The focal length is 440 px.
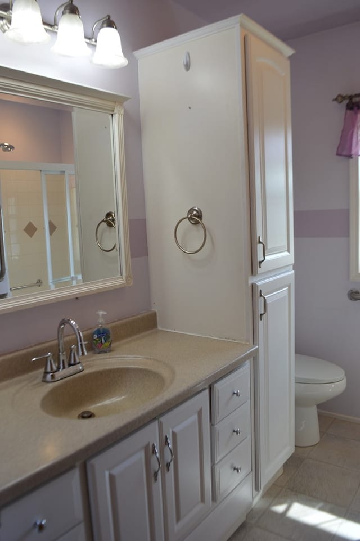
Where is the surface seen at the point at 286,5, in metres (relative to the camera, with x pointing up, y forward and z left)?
(1.34, 2.23, -0.54)

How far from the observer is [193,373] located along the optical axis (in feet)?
4.91

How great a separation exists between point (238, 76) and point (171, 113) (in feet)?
1.07

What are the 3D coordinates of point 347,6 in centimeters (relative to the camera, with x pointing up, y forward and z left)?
(135, 226, -86)

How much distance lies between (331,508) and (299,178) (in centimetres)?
184

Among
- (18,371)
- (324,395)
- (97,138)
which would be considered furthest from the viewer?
(324,395)

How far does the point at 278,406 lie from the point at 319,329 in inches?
36.4

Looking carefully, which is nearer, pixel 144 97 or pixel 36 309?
pixel 36 309

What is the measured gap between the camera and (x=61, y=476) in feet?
3.39

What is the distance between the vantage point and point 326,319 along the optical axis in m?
2.81

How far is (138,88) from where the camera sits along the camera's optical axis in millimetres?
1939

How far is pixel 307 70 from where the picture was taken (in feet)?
8.80

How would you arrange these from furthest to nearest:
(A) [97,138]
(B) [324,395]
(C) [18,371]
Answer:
(B) [324,395] → (A) [97,138] → (C) [18,371]

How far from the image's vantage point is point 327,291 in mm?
2785

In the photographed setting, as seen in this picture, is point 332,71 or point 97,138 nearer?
point 97,138

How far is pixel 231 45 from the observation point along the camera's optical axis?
1.66m

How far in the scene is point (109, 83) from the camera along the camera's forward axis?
181 cm

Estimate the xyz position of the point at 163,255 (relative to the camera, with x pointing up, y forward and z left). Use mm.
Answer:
(67, 1987, 72)

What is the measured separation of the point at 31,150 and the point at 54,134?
0.14 m

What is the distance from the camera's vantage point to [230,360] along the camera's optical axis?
1.62m

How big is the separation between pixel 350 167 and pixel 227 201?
120 centimetres

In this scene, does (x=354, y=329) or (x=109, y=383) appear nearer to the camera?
(x=109, y=383)

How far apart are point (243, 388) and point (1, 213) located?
1103mm
